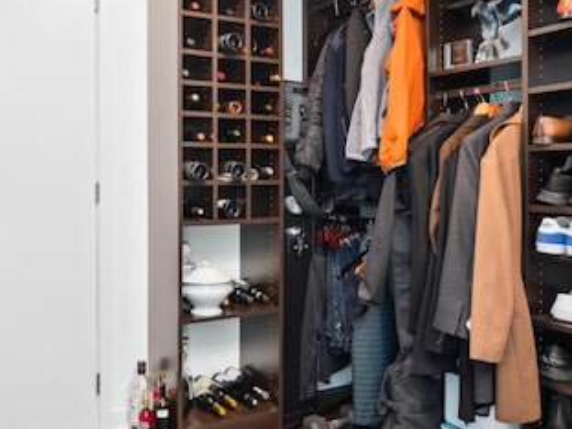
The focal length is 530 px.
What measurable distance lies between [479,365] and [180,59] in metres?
1.66

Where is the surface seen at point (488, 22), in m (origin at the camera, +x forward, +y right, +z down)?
(2.25, 0.80, -0.78)

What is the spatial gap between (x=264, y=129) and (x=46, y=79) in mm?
1081

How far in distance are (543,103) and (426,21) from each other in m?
0.59

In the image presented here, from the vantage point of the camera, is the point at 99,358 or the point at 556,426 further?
the point at 99,358

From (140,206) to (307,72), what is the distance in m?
1.17

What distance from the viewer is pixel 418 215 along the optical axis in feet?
7.16

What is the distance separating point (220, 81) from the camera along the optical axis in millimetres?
2467

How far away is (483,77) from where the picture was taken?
7.66ft

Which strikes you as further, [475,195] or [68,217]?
[68,217]

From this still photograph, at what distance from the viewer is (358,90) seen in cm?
252

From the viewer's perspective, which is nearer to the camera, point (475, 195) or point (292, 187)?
point (475, 195)

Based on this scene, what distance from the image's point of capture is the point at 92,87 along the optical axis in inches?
94.2

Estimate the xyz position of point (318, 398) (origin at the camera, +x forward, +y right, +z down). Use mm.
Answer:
(2904, 142, 940)

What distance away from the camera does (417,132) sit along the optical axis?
2323 mm

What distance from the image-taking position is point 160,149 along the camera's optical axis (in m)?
2.47

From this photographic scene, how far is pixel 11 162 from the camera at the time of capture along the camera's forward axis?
7.26ft

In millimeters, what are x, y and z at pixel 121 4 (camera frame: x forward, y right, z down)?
(2463, -810, -1037)

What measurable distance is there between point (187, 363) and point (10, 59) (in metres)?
1.73

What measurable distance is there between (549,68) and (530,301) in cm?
81

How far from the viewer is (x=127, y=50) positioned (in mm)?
2494
